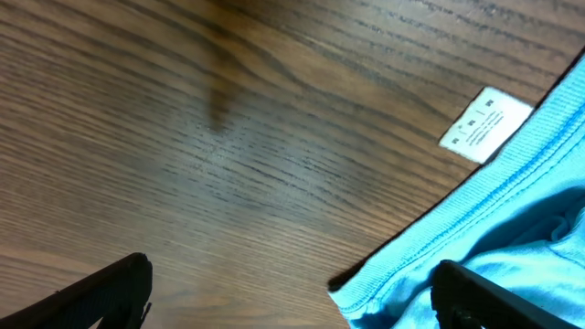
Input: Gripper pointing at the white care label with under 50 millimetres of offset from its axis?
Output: no
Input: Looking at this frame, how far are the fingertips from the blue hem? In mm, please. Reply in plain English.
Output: Roughly 89 millimetres.
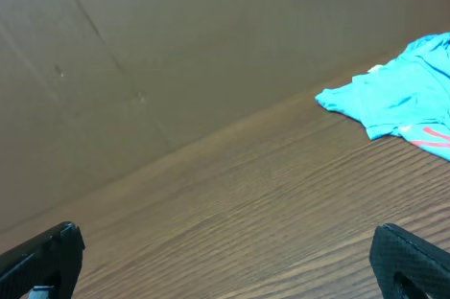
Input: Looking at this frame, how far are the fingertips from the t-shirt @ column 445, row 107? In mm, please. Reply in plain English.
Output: Roughly 404 millimetres.
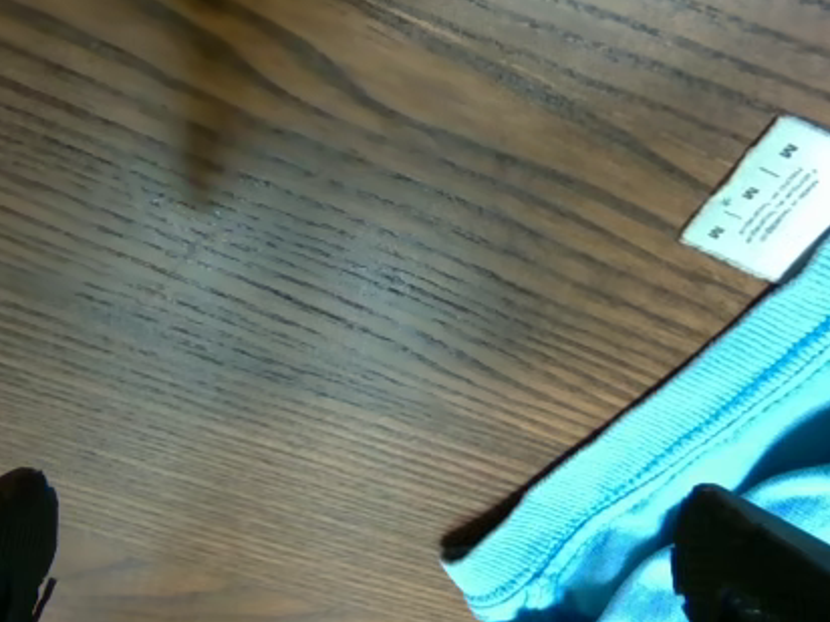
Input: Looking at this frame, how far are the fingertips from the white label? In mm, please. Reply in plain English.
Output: Roughly 89 millimetres.
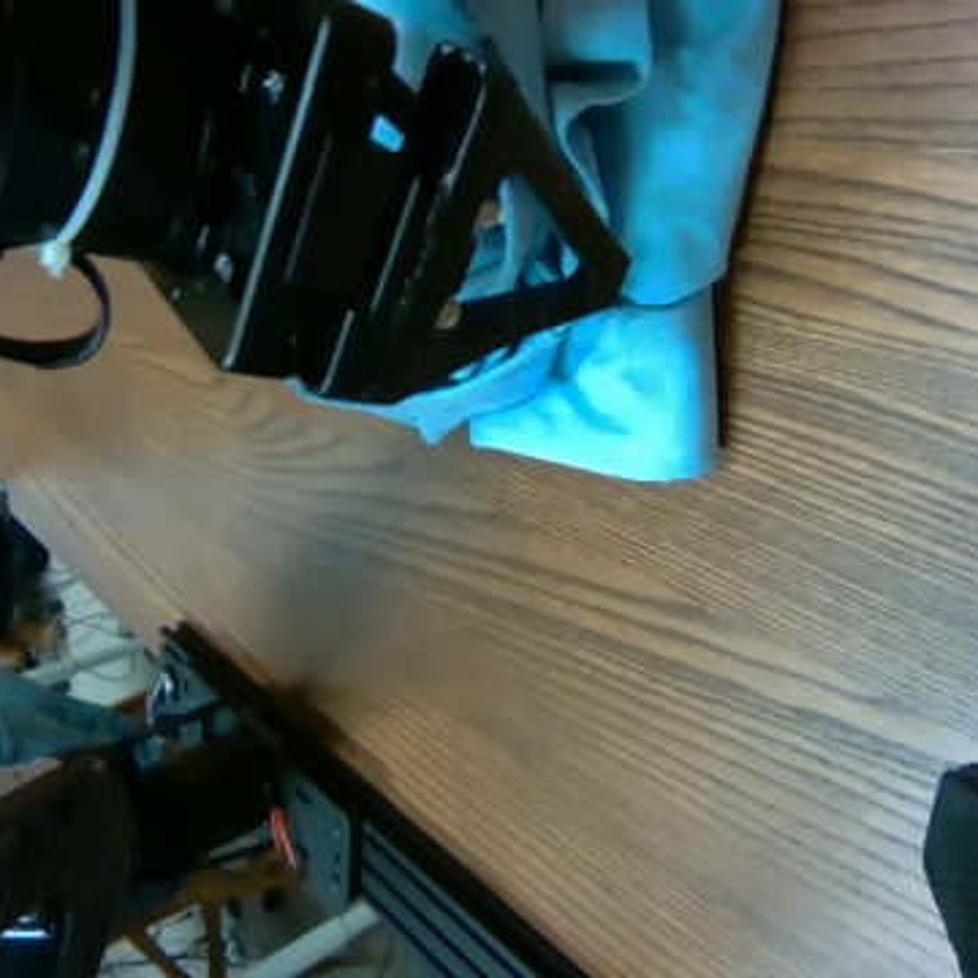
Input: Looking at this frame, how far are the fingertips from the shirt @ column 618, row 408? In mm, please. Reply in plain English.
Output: Roughly 214 millimetres.
